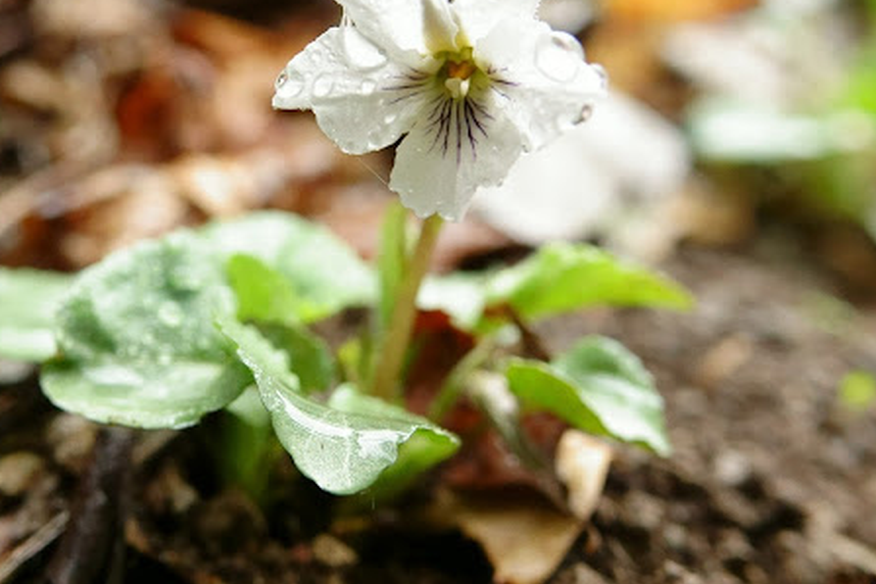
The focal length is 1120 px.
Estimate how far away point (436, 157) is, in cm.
6.7
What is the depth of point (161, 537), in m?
0.07
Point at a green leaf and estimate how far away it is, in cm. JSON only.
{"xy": [328, 426], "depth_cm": 6.1}
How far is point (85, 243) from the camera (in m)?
0.10
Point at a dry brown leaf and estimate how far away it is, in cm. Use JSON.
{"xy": [534, 518], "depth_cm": 7.8}
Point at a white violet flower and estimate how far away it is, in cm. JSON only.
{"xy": [447, 48], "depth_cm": 6.7}
